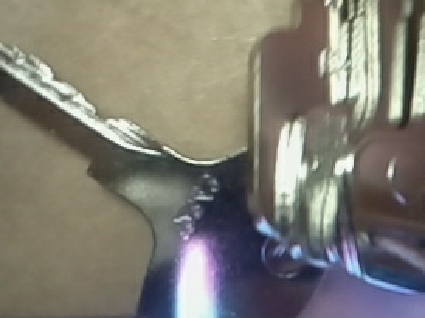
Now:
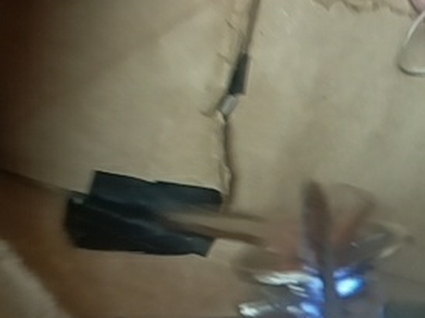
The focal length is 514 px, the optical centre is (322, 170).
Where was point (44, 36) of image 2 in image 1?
out of view
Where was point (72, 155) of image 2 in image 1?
out of view
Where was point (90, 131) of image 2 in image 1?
out of view
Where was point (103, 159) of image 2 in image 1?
out of view
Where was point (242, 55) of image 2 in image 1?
out of view
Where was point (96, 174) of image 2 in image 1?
out of view
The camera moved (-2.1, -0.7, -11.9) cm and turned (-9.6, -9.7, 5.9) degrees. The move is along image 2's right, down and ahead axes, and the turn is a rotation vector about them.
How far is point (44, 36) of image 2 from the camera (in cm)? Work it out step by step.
In image 1: out of view, so can't triangulate
Depth by eye ≈ 17.4 cm
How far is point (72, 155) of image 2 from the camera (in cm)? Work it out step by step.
In image 1: out of view, so can't triangulate
Depth by eye ≈ 18.1 cm
